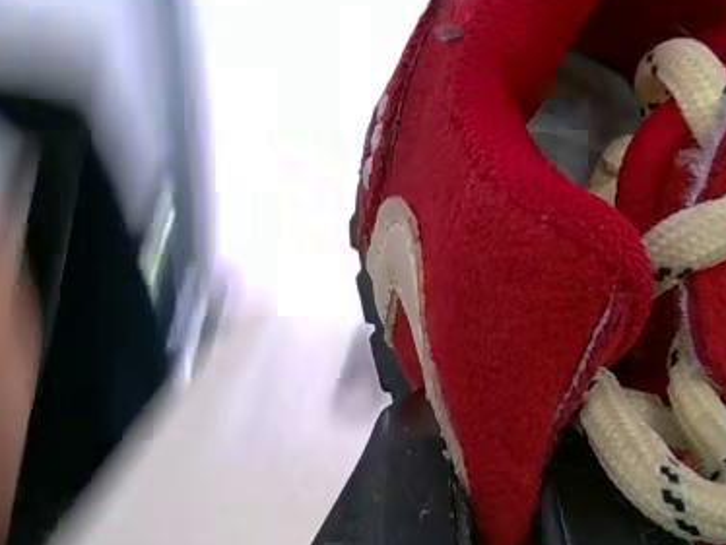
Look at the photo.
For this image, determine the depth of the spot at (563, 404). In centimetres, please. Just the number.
6.4
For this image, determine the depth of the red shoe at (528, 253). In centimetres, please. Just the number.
6.5
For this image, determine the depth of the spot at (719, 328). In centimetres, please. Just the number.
7.4
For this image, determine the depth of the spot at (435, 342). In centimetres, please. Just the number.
7.1
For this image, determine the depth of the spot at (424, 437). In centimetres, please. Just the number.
7.2
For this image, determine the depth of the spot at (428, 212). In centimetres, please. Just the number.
7.7
